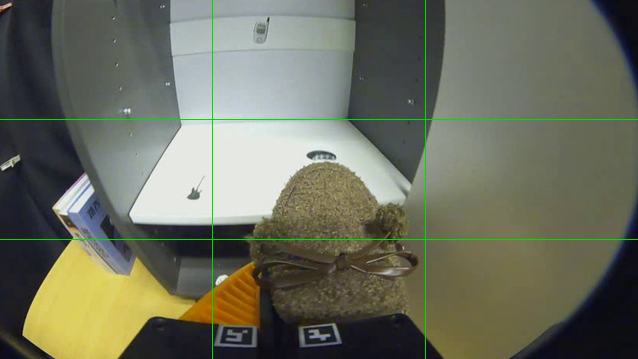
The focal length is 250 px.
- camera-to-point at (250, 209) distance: 251 mm.
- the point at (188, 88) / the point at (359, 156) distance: 340 mm.
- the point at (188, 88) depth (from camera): 397 mm.
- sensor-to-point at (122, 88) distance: 194 mm.
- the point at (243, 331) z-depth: 67 mm.
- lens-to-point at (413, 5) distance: 222 mm.
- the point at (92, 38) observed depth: 116 mm.
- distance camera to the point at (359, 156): 381 mm.
